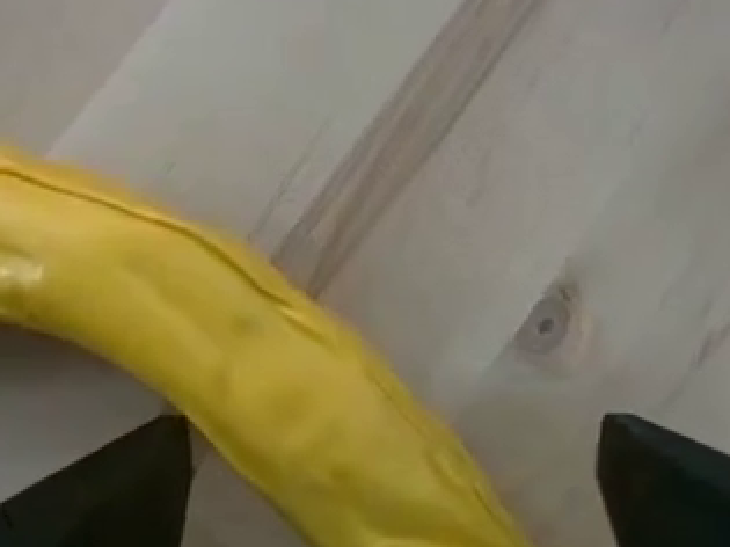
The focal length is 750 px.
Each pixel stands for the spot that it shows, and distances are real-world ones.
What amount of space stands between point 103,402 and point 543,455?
0.260 feet

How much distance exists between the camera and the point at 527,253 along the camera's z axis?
5.48 inches

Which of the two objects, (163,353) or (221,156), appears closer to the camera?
(163,353)

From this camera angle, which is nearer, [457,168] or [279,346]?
[279,346]

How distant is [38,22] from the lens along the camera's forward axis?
13.6cm

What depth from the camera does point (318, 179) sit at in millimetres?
137

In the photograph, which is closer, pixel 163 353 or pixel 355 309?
pixel 163 353

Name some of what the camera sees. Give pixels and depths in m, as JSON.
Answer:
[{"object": "yellow banana", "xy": [163, 360], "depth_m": 0.096}]

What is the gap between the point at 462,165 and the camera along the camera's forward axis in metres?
0.14

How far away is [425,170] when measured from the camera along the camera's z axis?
0.457 ft

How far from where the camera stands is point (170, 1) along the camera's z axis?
138mm

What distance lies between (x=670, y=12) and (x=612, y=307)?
0.06 metres

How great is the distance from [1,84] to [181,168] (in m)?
0.04

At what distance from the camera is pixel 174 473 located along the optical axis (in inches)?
3.78

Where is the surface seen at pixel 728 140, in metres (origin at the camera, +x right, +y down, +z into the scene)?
(0.068, -0.025, 0.145)

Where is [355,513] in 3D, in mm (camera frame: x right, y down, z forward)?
(-1, 31, 96)

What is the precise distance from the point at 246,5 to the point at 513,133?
0.05 m

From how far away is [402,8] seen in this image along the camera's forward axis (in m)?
0.14
